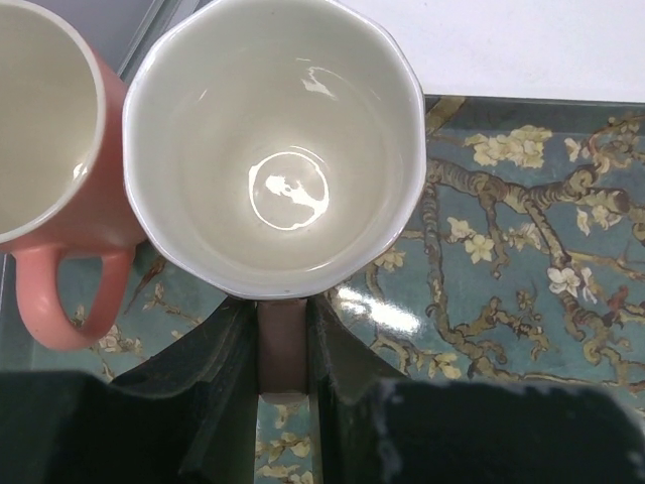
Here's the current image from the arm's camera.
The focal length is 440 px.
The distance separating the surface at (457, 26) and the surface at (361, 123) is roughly 16.1 centimeters.
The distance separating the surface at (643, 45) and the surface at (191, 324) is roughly 28.9 centimeters.
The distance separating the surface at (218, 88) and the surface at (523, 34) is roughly 20.1 centimeters.
